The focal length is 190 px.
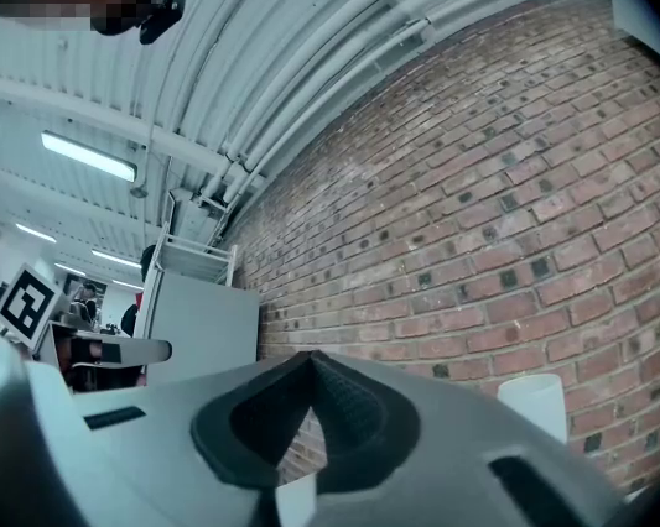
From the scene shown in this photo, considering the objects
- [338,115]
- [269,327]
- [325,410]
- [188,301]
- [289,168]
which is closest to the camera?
[325,410]

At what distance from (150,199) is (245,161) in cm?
190.5

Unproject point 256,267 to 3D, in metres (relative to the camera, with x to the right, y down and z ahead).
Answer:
(-0.507, 0.031, 1.236)

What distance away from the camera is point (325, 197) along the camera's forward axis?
2.925 feet

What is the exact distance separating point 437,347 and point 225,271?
5.694 ft

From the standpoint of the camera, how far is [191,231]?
2121mm

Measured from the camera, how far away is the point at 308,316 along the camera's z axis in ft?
2.470

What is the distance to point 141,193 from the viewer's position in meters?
1.304

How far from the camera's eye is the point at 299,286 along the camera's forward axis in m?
0.853

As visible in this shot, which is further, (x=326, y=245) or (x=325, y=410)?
(x=326, y=245)

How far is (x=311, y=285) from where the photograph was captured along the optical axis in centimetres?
79.3

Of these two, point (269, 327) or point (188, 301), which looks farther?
point (269, 327)

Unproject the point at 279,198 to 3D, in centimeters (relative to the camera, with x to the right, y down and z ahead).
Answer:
(-36.6, -47.9, 129.2)

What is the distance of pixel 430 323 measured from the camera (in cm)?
44.4

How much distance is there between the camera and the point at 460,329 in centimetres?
39.1

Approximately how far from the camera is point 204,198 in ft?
5.306

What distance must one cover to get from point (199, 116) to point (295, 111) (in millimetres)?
989

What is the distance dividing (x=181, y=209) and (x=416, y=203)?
2.457 metres

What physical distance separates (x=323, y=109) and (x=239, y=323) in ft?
4.660

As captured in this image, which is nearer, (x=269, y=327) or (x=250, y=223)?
(x=269, y=327)

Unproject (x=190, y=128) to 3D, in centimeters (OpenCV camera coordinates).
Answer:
(-125.6, -126.6, 120.7)

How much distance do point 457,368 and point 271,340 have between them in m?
0.811

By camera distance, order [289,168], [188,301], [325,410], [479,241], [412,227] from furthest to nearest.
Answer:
1. [289,168]
2. [188,301]
3. [412,227]
4. [479,241]
5. [325,410]
